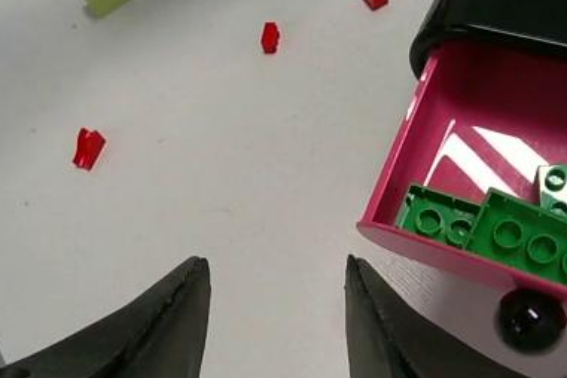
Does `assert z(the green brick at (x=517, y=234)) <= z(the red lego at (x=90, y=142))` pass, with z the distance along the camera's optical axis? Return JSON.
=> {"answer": "yes"}
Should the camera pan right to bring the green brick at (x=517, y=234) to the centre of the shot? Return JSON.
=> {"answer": "yes"}
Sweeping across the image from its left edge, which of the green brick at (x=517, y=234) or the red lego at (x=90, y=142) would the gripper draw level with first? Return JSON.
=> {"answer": "the red lego"}
